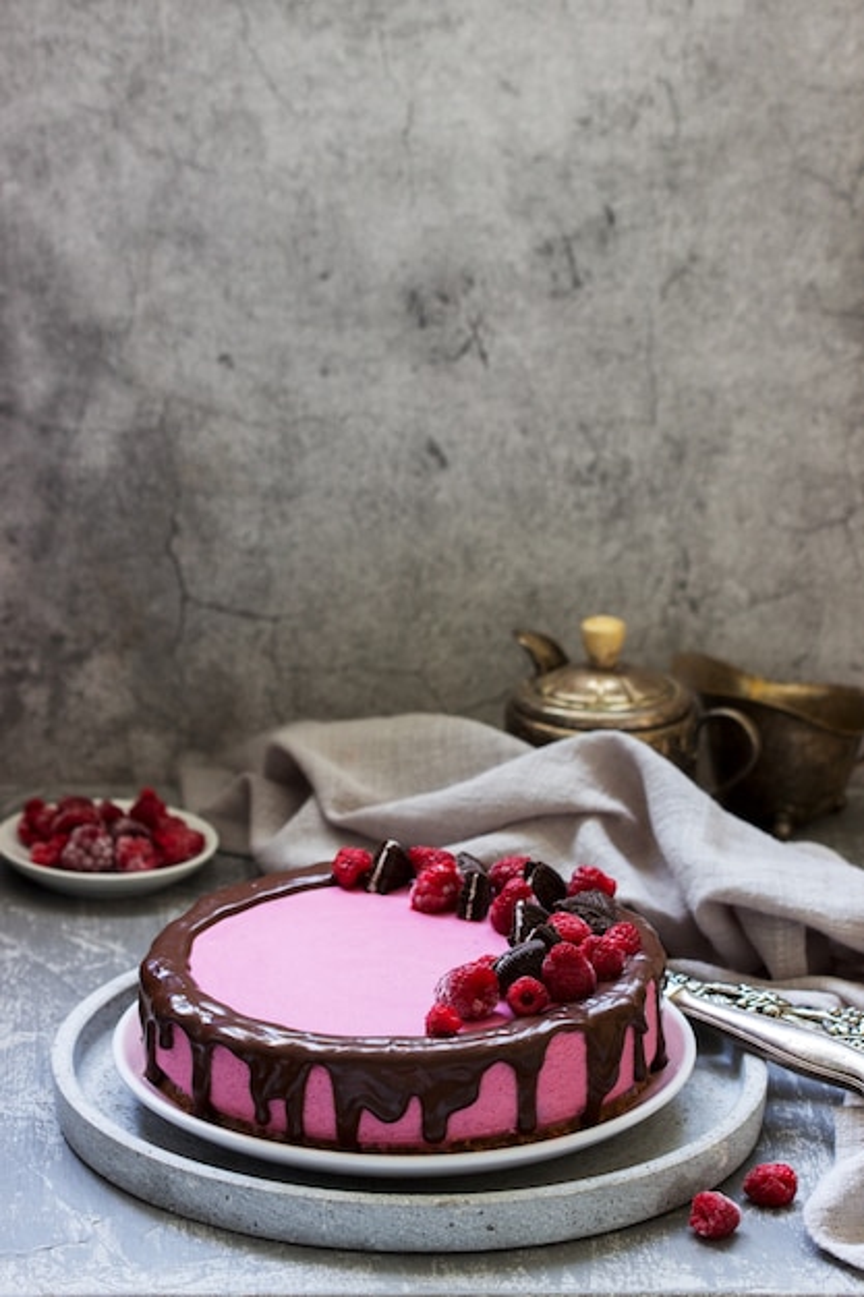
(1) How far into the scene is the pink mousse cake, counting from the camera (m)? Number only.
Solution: 1.25
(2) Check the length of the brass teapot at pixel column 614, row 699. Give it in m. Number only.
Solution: 0.16
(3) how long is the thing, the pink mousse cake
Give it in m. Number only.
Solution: 0.24
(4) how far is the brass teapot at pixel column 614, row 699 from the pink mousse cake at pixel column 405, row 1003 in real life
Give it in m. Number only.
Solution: 0.40
